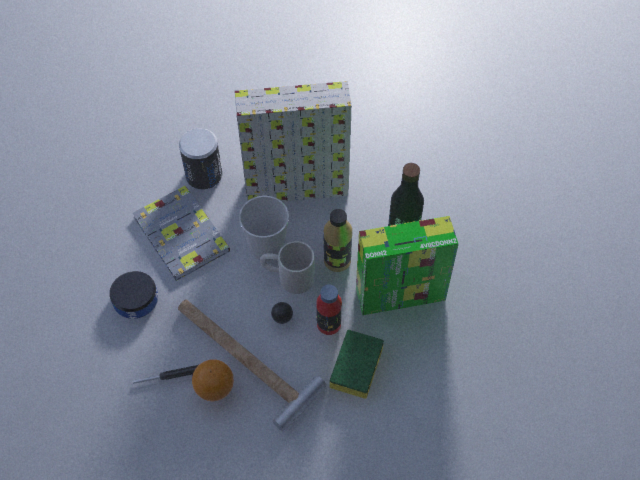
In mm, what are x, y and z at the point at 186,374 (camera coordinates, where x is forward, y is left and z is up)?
(1661, 235, -237)

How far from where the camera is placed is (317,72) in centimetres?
204.1

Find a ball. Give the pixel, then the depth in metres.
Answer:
(282, 312), 1.692 metres

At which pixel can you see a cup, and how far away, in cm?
(264, 223), 179.8 cm

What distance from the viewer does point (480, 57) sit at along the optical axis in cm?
206.2

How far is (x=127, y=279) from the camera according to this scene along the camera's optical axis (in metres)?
1.733

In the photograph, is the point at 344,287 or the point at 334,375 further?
the point at 344,287

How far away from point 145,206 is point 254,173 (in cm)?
23.5

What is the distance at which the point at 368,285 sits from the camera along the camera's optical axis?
1.636 metres

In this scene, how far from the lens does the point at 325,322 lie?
166.9 cm

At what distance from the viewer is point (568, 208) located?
185.2cm

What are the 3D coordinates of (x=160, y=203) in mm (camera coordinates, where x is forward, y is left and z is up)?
(1845, 312, 71)

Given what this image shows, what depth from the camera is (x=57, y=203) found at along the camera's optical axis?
186.4 cm

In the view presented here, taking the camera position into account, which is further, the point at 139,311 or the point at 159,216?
the point at 159,216

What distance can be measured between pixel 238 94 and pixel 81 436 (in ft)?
2.125

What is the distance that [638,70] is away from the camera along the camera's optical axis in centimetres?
204.0

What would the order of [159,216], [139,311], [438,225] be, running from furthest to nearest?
1. [159,216]
2. [139,311]
3. [438,225]

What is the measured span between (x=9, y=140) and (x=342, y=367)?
85.9cm

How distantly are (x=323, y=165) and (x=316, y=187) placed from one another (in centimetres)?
7.1
